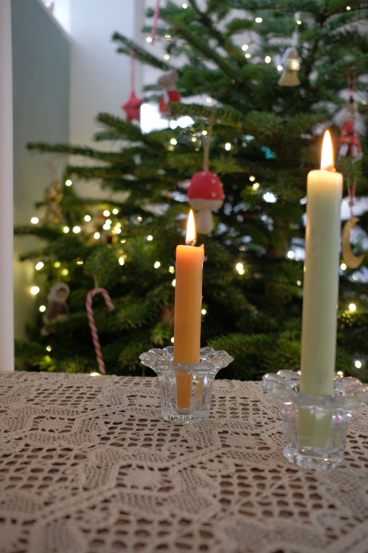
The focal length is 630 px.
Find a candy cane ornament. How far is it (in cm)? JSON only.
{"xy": [93, 324], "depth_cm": 83.1}
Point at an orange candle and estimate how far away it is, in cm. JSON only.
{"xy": [187, 309], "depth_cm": 47.1}
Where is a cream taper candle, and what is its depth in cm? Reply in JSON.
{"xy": [320, 275], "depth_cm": 41.2}
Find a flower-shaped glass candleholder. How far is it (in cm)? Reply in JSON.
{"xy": [185, 382], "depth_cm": 46.4}
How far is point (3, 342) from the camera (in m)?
0.747
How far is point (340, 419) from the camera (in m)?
0.410
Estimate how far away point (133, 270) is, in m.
1.038
